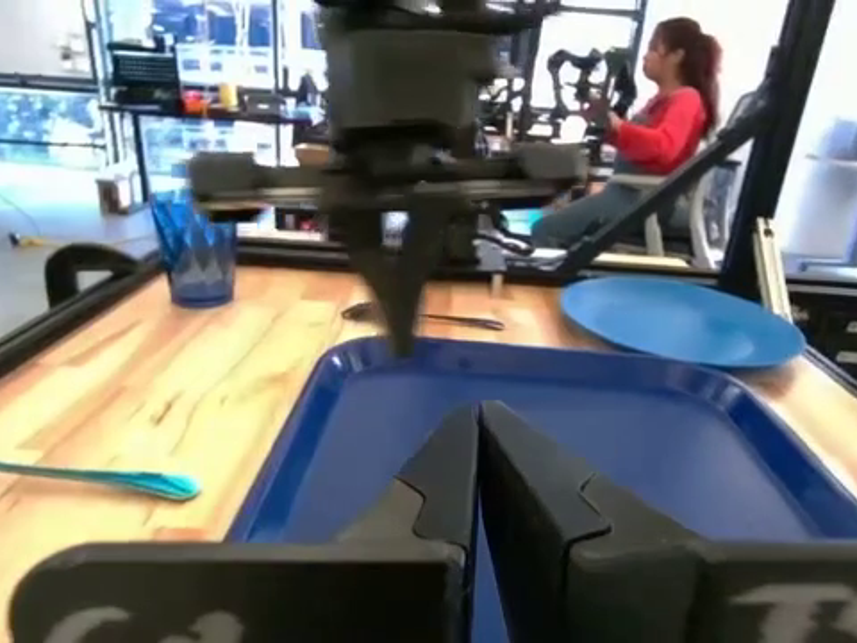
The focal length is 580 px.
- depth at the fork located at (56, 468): 34.8cm
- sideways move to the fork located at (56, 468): 23.1cm to the left
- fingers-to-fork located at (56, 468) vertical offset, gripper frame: 14.3cm down
